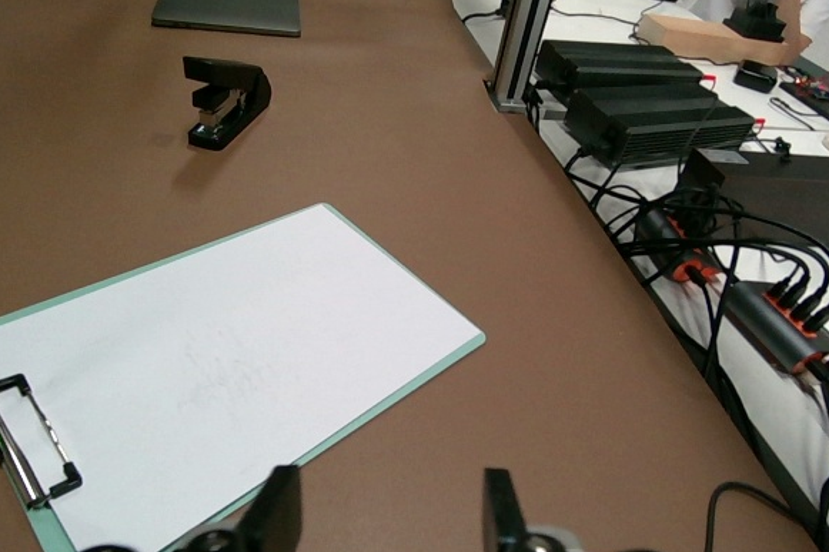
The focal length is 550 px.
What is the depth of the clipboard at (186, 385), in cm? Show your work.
Physical size: about 29.7 cm
Opposite edges: (28, 458), (418, 280)
Size in the image = sqrt((418 - 28)^2 + (458 - 280)^2) = 429 px
Depth = focal length * physical size / size in the image = 550 * 29.7 / 429 = 38.1 cm
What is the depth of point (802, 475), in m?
0.408
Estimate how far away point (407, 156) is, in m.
0.640
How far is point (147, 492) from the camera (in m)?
0.311
